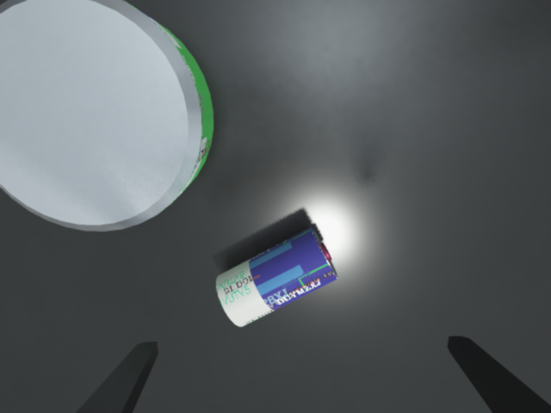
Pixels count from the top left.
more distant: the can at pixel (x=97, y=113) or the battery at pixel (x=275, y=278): the battery
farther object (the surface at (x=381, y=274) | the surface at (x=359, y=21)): the surface at (x=381, y=274)
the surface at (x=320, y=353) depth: 7.7 in
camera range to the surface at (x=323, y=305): 7.4 in
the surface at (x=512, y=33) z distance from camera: 5.9 in
